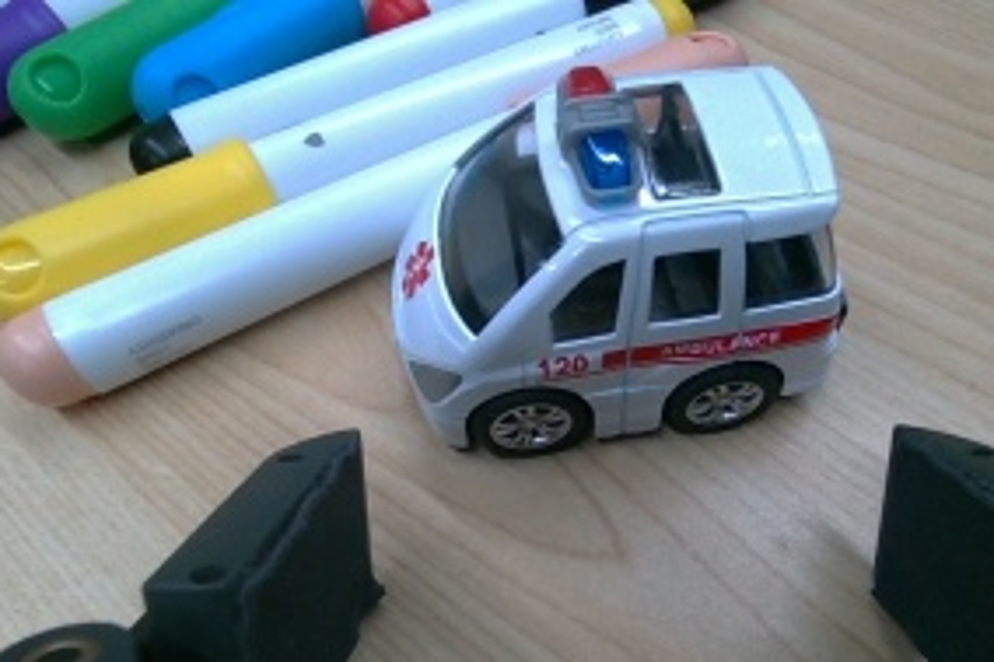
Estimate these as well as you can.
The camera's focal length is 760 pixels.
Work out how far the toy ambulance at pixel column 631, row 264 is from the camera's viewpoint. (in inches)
3.1 in
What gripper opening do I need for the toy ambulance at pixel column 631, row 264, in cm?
5.0 cm
